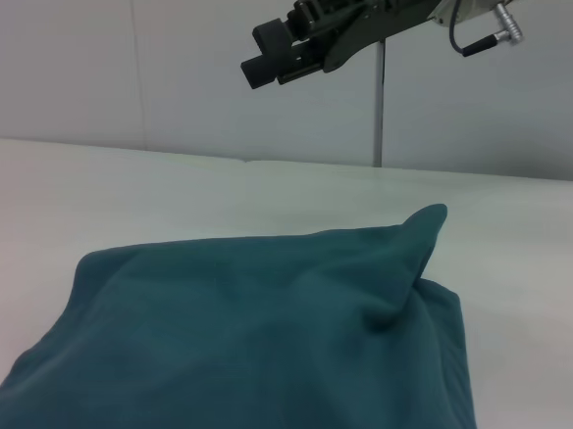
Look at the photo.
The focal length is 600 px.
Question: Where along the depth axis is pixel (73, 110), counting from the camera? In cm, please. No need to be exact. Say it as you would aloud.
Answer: ninety-nine centimetres

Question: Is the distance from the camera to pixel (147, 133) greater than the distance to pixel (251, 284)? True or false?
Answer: true

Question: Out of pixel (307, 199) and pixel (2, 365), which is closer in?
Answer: pixel (2, 365)

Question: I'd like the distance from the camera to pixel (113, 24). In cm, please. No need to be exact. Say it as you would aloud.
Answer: ninety-one centimetres

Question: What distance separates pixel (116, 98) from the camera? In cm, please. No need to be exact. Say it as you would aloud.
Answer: ninety-five centimetres

